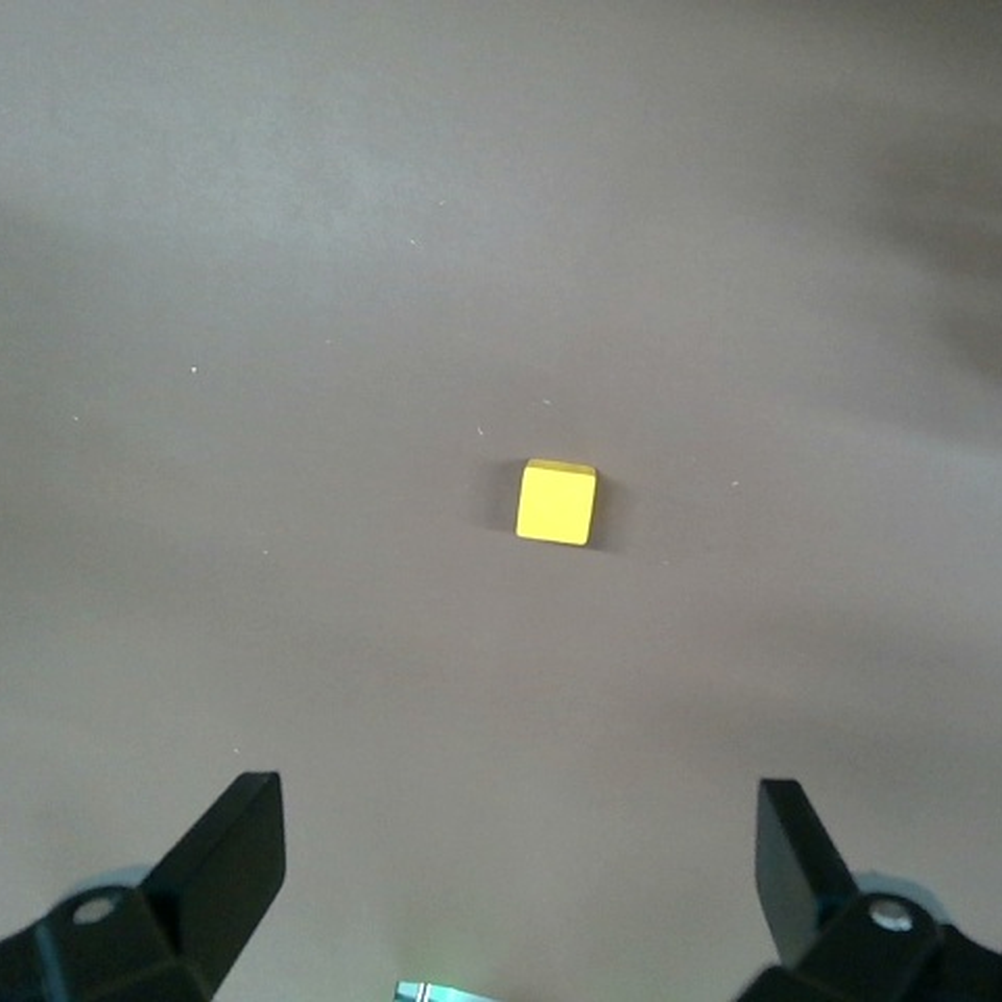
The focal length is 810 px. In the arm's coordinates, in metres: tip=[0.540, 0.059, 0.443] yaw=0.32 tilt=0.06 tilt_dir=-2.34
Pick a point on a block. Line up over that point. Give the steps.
Block: at (556, 504)
Spot straight below the gripper: (592, 506)
Offset right in the picture: about -0.026 m
Offset up in the picture: about 0.002 m
Picture right, in the arm's axes = (cos(yaw), sin(yaw)) = (cos(0.32), sin(0.32)) = (0.949, 0.315)
Picture up, in the arm's axes = (-sin(yaw), cos(yaw)) = (-0.315, 0.949)
Move = offset right * picture right + offset up * picture up = -0.026 * (0.949, 0.315) + 0.002 * (-0.315, 0.949) = (-0.025, -0.006) m
Goal = tip + move = (0.540, 0.059) + (-0.025, -0.006) = (0.515, 0.053) m
Distance to move = sqrt((-0.025)^2 + (-0.006)^2) = 0.026 m
Lined up before moving (within 0.02 m)? 0.026 >= 0.02, so no
